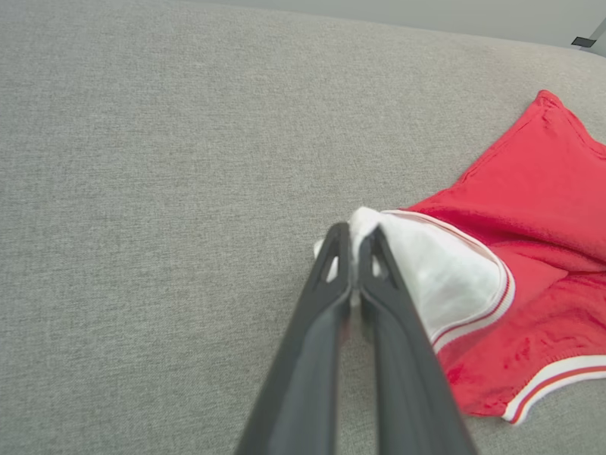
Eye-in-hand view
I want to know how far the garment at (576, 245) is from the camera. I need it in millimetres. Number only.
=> 242
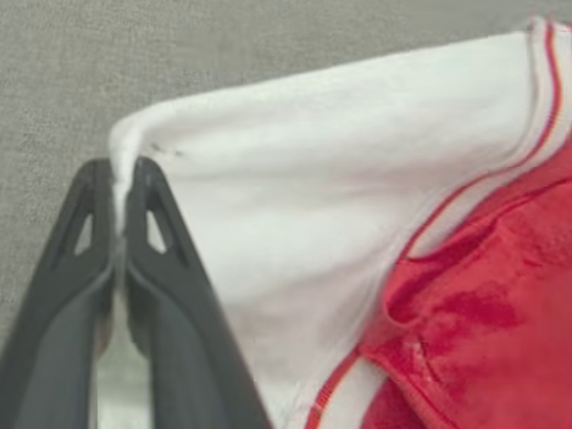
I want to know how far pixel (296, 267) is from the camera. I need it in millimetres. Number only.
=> 157
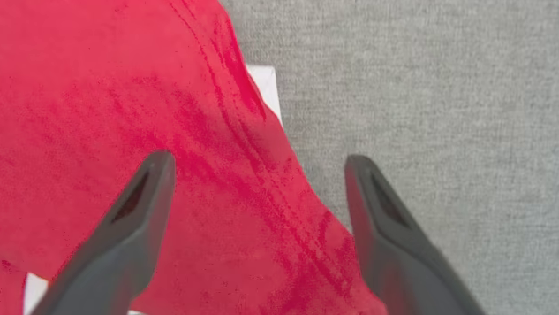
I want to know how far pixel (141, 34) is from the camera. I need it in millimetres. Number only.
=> 153
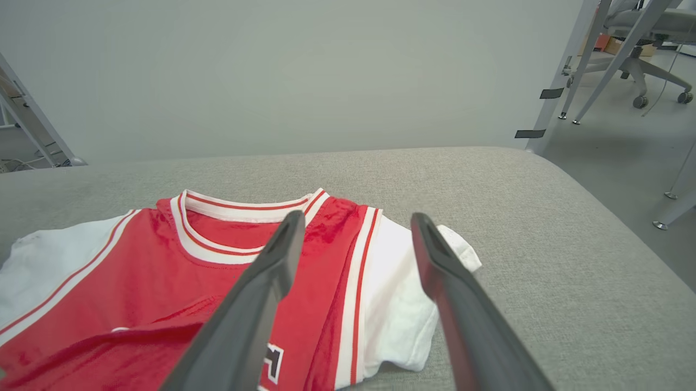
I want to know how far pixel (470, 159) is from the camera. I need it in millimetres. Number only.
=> 398
